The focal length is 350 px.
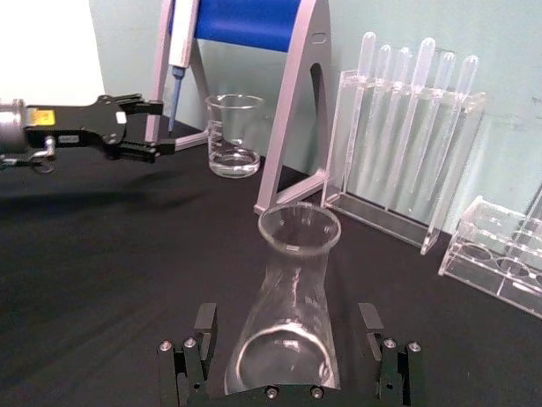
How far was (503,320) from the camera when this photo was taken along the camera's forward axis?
0.332 meters

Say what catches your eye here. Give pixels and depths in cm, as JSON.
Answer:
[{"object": "table", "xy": [136, 126], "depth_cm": 76.3}, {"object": "flask", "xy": [291, 284], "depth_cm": 19.4}]

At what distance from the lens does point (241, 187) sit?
1.775 feet

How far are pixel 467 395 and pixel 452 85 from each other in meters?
0.296

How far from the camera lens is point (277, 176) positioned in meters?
0.453

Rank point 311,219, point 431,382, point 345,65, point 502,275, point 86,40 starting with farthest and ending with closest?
point 86,40 → point 345,65 → point 502,275 → point 431,382 → point 311,219

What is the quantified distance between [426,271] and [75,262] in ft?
1.265

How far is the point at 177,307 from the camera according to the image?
0.325m

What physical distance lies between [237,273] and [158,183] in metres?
0.239

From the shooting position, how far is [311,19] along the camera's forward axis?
0.388 meters

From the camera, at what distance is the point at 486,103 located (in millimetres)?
383

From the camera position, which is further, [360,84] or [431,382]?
[360,84]

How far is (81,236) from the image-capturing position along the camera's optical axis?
1.347ft

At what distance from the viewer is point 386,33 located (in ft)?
1.419

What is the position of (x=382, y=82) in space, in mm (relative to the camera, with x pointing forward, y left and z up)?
(402, -130, 141)

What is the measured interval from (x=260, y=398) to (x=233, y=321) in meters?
0.221

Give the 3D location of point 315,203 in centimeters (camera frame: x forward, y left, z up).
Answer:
(50.9, -6.6, -0.1)

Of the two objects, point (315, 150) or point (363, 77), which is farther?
point (315, 150)
